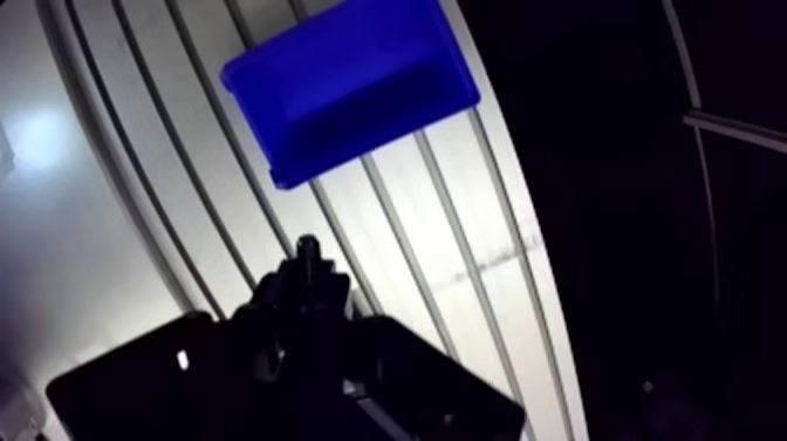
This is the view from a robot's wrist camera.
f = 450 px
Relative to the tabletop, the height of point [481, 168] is 0.00 m.
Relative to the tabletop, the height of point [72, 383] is 0.30 m.
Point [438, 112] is 0.07 m above the tabletop.
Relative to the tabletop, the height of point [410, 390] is 0.30 m.
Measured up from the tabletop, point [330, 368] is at 0.30 m.
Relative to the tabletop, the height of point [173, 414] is 0.31 m.
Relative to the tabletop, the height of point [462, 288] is 0.00 m.
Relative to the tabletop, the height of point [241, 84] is 0.03 m.
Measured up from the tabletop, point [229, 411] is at 0.31 m.
